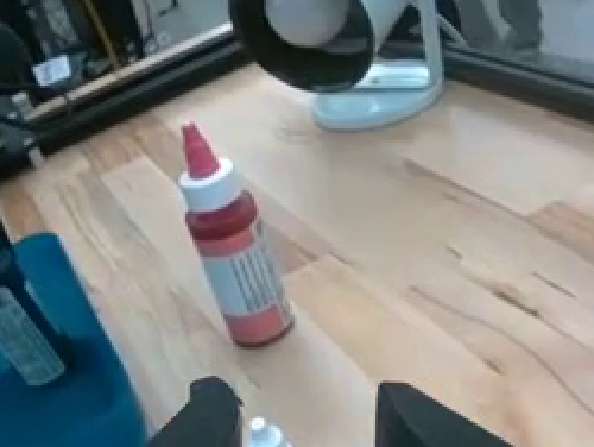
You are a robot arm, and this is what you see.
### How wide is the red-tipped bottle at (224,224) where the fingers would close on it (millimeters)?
33 mm

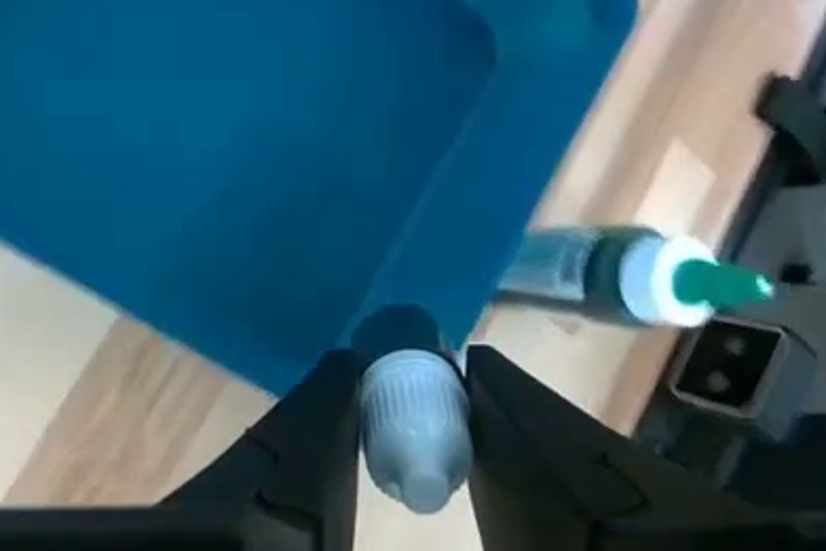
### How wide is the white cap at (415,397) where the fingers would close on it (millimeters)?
14 mm

